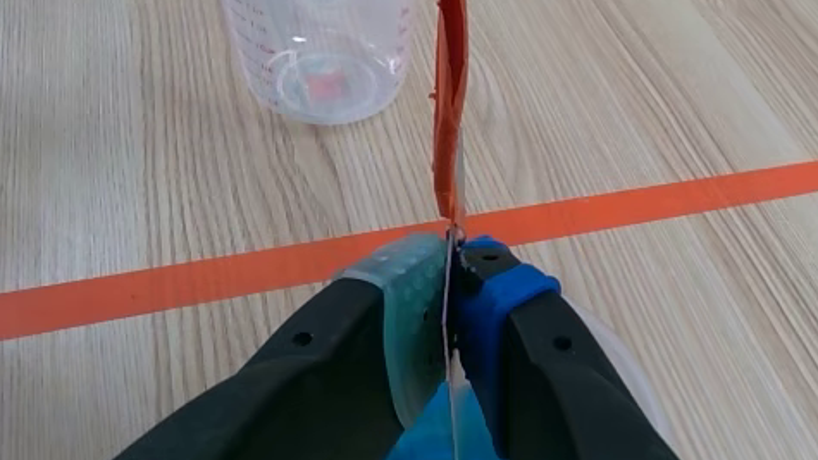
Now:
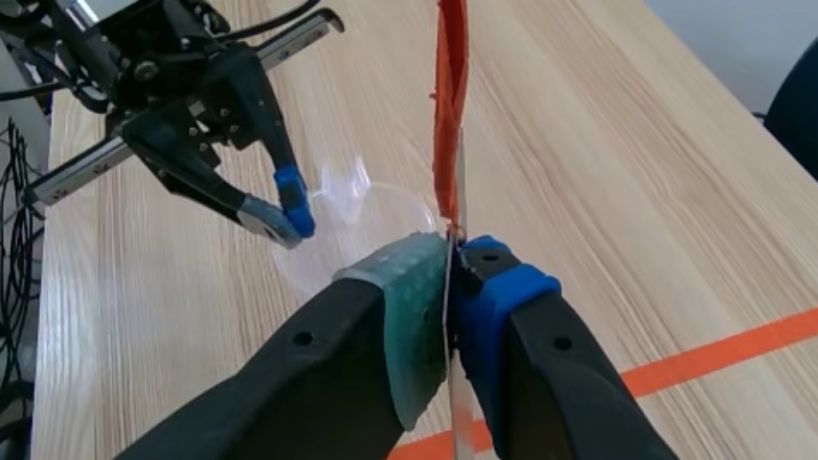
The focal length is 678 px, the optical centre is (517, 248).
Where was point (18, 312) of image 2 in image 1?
out of view
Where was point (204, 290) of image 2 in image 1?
[94, 18]
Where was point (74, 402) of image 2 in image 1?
out of view
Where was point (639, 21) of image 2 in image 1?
out of view
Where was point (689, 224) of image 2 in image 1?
[743, 39]
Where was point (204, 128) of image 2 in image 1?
out of view
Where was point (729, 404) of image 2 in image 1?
[795, 238]
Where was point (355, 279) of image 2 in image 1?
on the gripper
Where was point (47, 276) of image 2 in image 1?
out of view
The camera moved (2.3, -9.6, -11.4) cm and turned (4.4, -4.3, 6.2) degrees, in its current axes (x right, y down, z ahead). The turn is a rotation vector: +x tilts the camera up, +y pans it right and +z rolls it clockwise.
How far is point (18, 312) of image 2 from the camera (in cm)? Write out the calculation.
Same point in image 1: out of view, so can't triangulate
Depth by eye: about 115.7 cm
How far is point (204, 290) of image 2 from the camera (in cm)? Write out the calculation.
Same point in image 1: (94, 18)
Lens distortion: small
With the camera's turn undone = (94, 18) rotated by (-4.4, 4.3, -6.2) degrees = (151, 124)
Disparity in y = 124 - 290 = -166 px
Pixels from centre = 124 - 248 = -124 px
Depth = (focal length * move down - pixels from centre * move ahead) / disparity = (678 * (-9.6) - (-124) * (-11.4)) / (-166) = (-6508.8 - 1413.6) / (-166) = -7922.4 / (-166) = 47.7 cm
